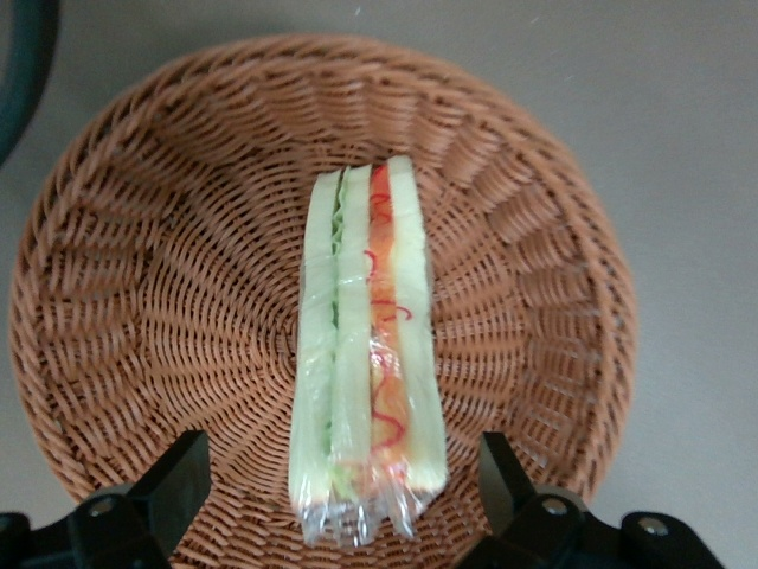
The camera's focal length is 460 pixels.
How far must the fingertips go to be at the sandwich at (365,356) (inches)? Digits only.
1.3

